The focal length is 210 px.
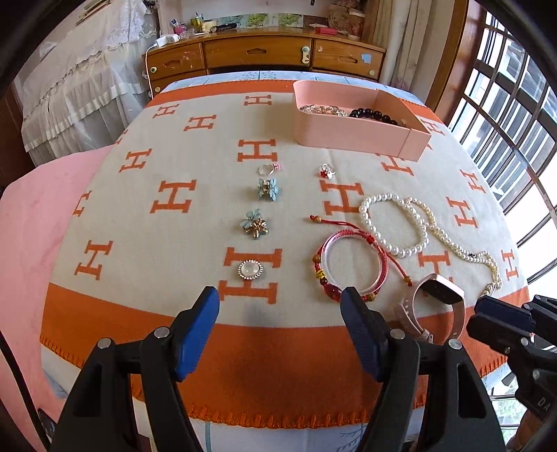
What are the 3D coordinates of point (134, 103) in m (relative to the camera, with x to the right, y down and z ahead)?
(-0.776, -0.724, 0.802)

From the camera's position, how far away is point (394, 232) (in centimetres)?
18.2

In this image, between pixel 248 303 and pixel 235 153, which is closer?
pixel 248 303

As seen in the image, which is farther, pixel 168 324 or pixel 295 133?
pixel 295 133

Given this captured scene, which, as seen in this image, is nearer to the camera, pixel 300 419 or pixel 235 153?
pixel 300 419

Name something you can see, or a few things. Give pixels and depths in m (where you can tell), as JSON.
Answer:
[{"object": "pink box", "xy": [359, 134], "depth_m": 0.218}, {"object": "window", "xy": [505, 115]}, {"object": "lace-covered cabinet", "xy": [77, 87]}, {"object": "black bead bracelet", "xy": [374, 115]}, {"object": "round brooch", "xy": [250, 270], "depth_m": 0.163}, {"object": "wooden desk", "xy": [265, 52], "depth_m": 0.697}]

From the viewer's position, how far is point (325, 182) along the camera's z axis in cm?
21.1

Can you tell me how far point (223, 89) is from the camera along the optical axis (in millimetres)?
344

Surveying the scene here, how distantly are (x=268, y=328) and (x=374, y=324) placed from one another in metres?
0.084

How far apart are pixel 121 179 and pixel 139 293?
16.4 cm

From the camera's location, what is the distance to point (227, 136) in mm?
252

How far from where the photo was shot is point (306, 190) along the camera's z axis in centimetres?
20.5

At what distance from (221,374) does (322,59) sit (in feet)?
3.607

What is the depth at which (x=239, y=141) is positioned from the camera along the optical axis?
24.5cm

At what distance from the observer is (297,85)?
26.0cm

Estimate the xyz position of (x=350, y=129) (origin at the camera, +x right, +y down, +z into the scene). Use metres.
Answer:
(0.084, -0.122, 0.214)

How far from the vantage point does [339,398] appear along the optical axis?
0.372 feet

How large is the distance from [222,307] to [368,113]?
0.339 meters
